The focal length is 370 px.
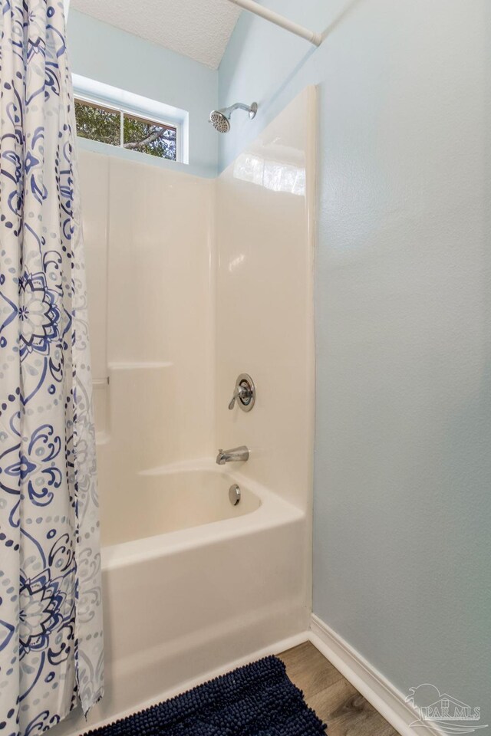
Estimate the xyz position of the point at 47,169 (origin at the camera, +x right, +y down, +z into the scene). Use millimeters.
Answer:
(-470, -473, 891)

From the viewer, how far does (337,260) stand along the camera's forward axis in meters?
1.19

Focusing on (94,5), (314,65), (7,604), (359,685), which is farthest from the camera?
(94,5)

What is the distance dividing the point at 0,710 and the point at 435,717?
0.95 metres

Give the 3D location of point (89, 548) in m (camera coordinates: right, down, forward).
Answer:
(-0.38, 0.44, 0.92)

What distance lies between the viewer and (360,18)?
44.1 inches

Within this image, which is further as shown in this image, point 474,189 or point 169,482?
point 169,482

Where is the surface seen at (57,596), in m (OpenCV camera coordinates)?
(-0.44, 0.54, 0.88)

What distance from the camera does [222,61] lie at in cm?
215

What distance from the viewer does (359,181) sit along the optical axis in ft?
3.61

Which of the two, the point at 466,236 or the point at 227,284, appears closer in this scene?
the point at 466,236

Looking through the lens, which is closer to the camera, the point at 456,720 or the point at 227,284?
the point at 456,720

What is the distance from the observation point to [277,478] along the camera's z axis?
1426mm

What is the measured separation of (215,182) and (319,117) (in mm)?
871

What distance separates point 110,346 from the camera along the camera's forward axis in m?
1.80

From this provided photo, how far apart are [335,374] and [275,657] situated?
911mm

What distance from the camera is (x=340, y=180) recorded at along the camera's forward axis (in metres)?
1.18

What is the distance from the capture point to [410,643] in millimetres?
934

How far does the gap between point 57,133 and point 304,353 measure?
0.93m

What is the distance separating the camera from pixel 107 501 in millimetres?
1717

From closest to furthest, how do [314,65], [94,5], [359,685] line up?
[359,685], [314,65], [94,5]

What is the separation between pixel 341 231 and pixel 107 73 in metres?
1.65

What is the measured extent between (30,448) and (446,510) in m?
0.95
